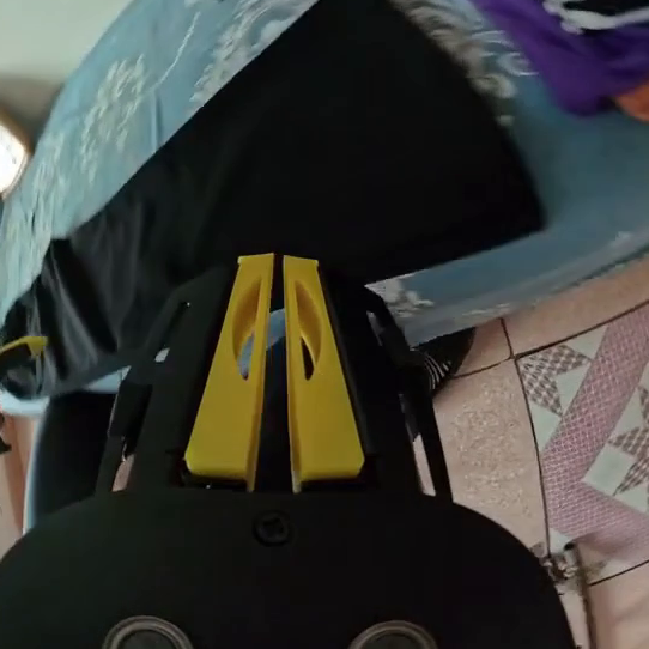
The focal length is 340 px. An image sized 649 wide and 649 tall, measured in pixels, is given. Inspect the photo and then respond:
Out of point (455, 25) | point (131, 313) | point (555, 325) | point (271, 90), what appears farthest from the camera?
point (555, 325)

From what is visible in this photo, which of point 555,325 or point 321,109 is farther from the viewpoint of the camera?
point 555,325

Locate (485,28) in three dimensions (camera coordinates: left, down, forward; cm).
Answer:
(-16.9, -27.0, 22.3)

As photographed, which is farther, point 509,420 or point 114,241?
point 509,420

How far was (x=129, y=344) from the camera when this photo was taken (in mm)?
446

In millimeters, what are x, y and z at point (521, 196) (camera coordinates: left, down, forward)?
(-160, -94, 233)

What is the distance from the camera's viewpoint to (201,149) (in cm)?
38.1

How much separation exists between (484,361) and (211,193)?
790mm

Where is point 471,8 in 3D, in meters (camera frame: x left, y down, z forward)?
(-0.164, -0.303, 0.226)

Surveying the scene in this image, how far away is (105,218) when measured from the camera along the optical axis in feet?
1.64

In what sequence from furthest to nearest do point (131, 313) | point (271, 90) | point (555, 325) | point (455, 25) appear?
point (555, 325) > point (131, 313) > point (271, 90) > point (455, 25)

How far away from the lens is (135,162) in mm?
488

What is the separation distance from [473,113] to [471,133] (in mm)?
20

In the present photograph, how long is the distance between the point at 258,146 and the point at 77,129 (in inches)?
30.59

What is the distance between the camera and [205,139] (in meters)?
0.38

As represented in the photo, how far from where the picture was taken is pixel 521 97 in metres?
0.22

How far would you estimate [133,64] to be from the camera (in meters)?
0.54

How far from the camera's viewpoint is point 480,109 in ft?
0.77

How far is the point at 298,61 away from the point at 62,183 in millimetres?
792

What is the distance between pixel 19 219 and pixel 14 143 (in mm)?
324

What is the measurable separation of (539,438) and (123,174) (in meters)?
1.14

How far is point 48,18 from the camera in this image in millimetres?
532

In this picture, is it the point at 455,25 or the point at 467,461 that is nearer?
the point at 455,25
